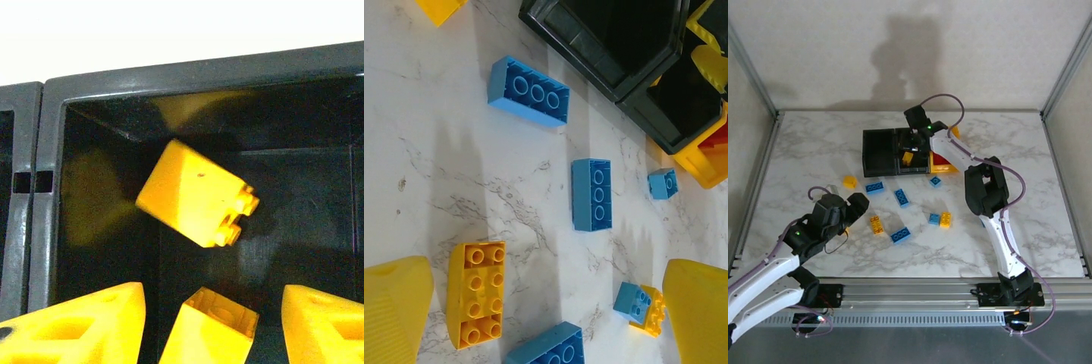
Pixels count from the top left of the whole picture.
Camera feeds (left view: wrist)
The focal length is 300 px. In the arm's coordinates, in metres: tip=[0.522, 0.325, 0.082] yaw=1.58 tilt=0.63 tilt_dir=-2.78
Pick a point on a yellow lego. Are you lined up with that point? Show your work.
Yellow lego: at (209, 330)
Where the gripper would land if lowered straight down: (244, 274)
Offset right in the picture ≈ -0.009 m
Offset up in the picture ≈ -0.019 m
Picture right, in the arm's axes = (cos(yaw), sin(yaw)) = (cos(1.58), sin(1.58)) = (-0.009, 1.000)
Picture up, in the arm's axes = (-sin(yaw), cos(yaw)) = (-1.000, -0.009)
Move = offset right × picture right + offset up × picture up = -0.009 × (-0.009, 1.000) + (-0.019) × (-1.000, -0.009) = (0.019, -0.009) m
New position = tip + move = (0.522, 0.325) + (0.019, -0.009) = (0.541, 0.316) m
Length of the move = √(0.019² + (-0.009)²) = 0.021 m
Lined up (within 0.02 m)? 0.021 ≥ 0.02, so no
